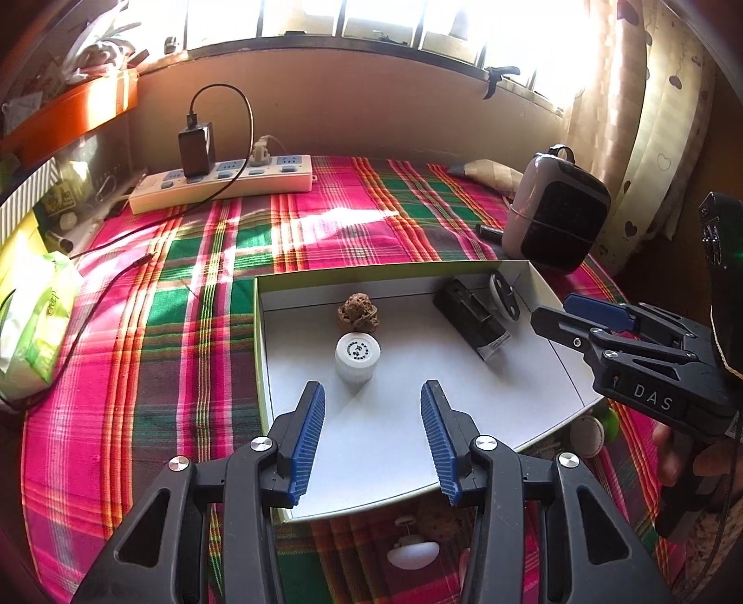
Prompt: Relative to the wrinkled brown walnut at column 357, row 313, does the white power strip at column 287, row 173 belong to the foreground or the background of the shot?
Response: the background

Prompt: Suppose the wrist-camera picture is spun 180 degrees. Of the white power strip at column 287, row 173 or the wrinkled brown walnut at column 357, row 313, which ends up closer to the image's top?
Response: the wrinkled brown walnut

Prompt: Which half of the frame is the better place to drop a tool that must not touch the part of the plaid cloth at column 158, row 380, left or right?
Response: right

